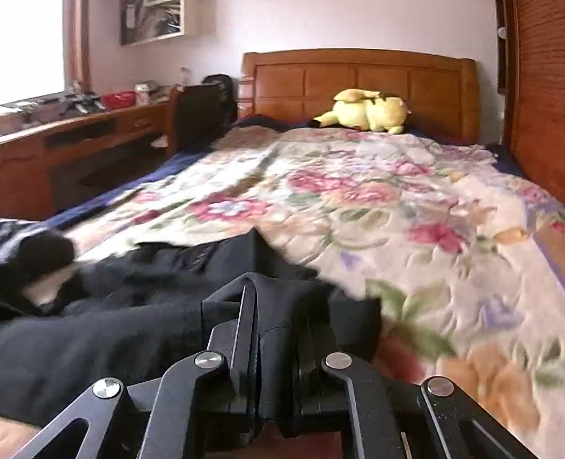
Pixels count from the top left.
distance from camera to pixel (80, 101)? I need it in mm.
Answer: 1510
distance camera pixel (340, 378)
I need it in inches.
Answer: 2.9
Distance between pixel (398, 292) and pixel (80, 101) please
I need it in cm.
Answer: 184.8
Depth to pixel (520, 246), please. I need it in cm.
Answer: 58.0
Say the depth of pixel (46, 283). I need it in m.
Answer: 0.541
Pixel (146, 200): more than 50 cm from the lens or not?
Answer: yes
